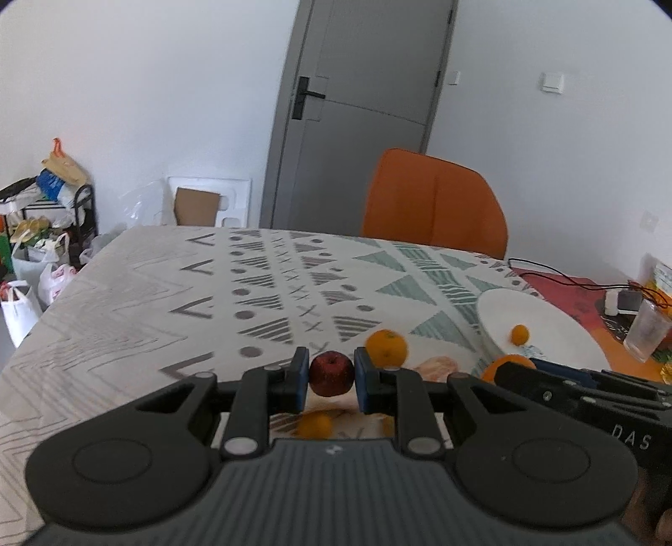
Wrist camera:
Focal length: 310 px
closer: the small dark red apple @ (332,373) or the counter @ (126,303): The small dark red apple.
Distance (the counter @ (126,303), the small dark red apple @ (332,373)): 25.2 cm.
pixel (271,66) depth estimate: 126.2 cm.
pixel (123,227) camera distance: 136.4 cm.
